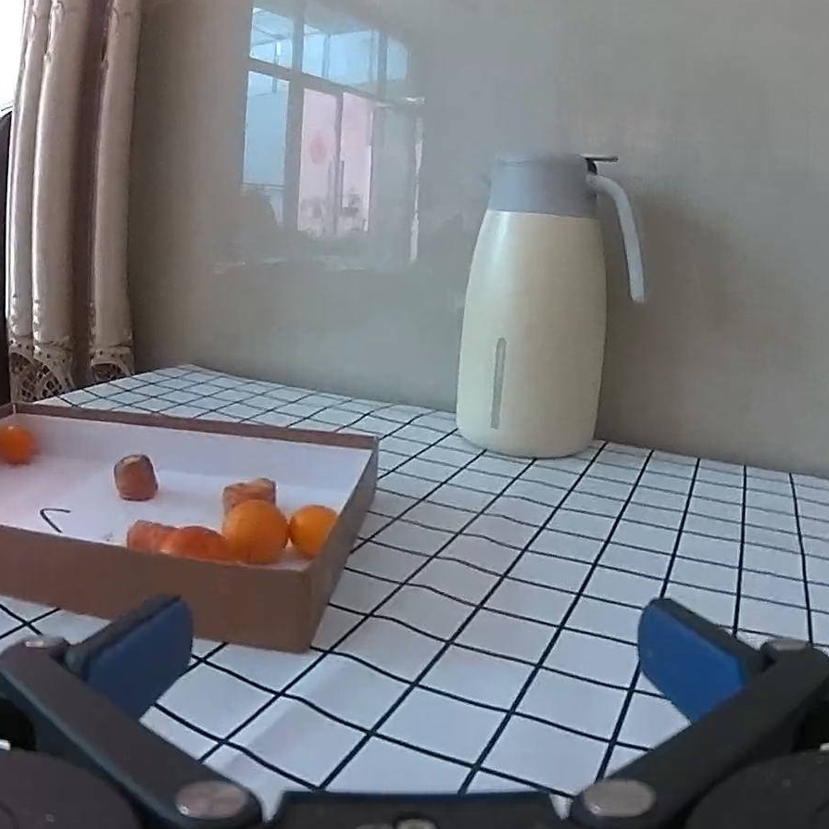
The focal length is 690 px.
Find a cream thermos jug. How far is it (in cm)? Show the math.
Location: (534, 295)
Endpoints: (538, 457), (570, 154)
Apparent span = √((570 - 538)² + (457 - 154)²) = 305 px
Actual span ≈ 26.7 cm
Depth = focal length · actual span / apparent span = 690 · 26.7 / 305 = 60.4 cm
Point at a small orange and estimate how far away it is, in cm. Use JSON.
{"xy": [257, 530], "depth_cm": 38.6}
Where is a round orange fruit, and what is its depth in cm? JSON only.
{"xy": [15, 442], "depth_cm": 50.7}
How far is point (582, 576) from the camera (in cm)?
41.1
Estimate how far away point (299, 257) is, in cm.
80.3
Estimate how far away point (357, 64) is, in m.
0.713
